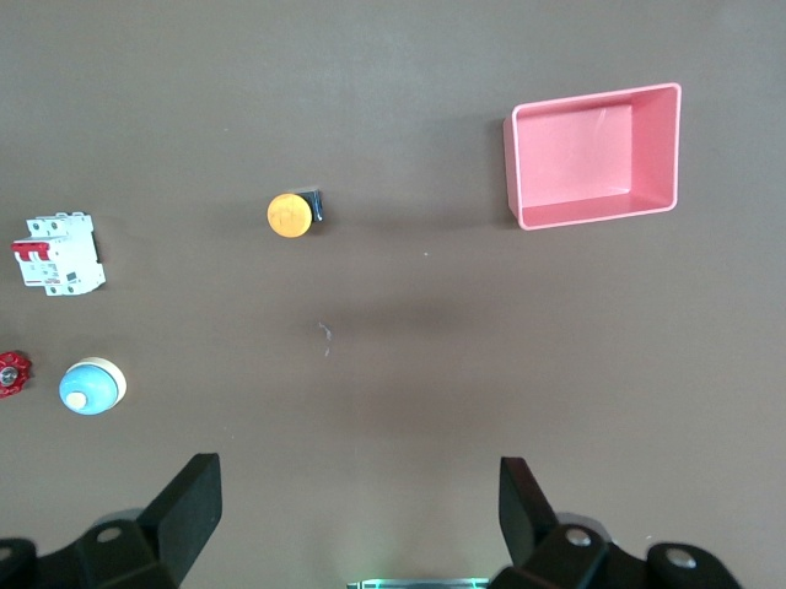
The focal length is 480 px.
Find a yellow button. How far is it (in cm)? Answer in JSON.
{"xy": [287, 211], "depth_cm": 42.0}
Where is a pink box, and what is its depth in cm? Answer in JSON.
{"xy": [593, 156], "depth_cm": 48.4}
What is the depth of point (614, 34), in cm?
45.1
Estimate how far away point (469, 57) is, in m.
0.455
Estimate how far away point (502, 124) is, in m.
0.471
